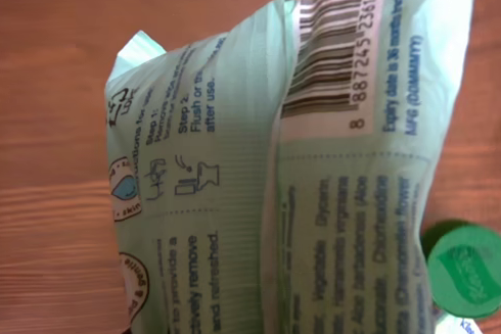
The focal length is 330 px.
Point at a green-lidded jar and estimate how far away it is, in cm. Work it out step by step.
Position in the image: (470, 254)
Edges: (463, 220), (481, 317)
Apparent span = sqrt((481 - 463)^2 + (317 - 220)^2) = 99 px
Actual span ≈ 6.7 cm
Depth = focal length * actual span / apparent span = 330 * 6.7 / 99 = 22.3 cm
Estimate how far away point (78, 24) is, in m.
0.294
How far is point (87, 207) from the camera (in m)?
0.296
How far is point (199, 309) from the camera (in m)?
0.063
